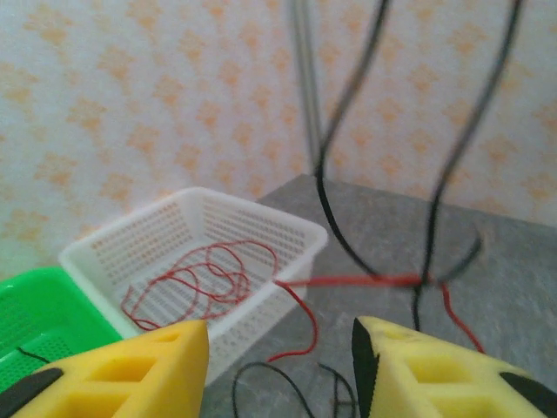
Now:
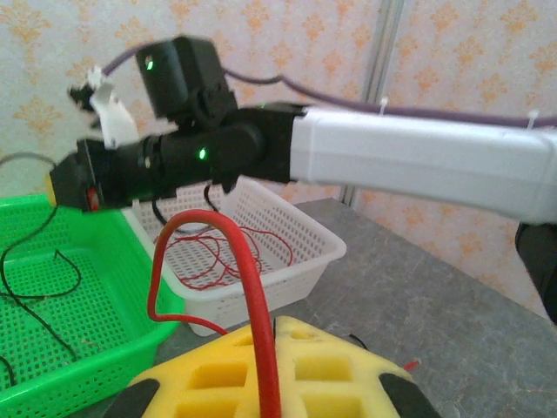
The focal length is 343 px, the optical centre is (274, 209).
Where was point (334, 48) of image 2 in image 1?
[247, 19]
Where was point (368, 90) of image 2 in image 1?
[299, 50]
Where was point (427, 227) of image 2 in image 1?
[407, 171]
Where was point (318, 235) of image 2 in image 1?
[294, 228]
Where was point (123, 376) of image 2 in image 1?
out of view
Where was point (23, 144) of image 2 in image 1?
out of view
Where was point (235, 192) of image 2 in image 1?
[197, 208]
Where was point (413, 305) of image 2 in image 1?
[418, 262]
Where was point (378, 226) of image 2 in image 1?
[357, 188]
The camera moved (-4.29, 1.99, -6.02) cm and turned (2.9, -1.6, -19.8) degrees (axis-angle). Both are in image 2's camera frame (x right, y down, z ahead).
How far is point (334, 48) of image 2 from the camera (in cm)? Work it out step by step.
Same point in image 1: (247, 19)
Lens distortion: small
Corrected for the turn = (247, 19) rotated by (-2.9, 1.6, 19.8) degrees = (318, 44)
Disparity in x = 318 - 334 = -16 px
Pixels from centre = 318 - 274 = 44 px
Depth = (focal length * move right - pixels from centre * move ahead) / disparity = (343 * (-4.29) - 44 * (-6.02)) / (-16) = (-1471.47 - (-264.88)) / (-16) = -1206.59 / (-16) = 75.4 cm
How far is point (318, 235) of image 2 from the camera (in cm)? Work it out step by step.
Same point in image 1: (294, 228)
Lens distortion: small
Corrected for the turn = (294, 228) rotated by (-2.9, 1.6, 19.8) degrees = (293, 253)
Disparity in x = 293 - 318 = -25 px
Pixels from centre = 293 - 274 = 19 px
Depth = (focal length * move right - pixels from centre * move ahead) / disparity = (343 * (-4.29) - 19 * (-6.02)) / (-25) = (-1471.47 - (-114.38)) / (-25) = -1357.09 / (-25) = 54.3 cm
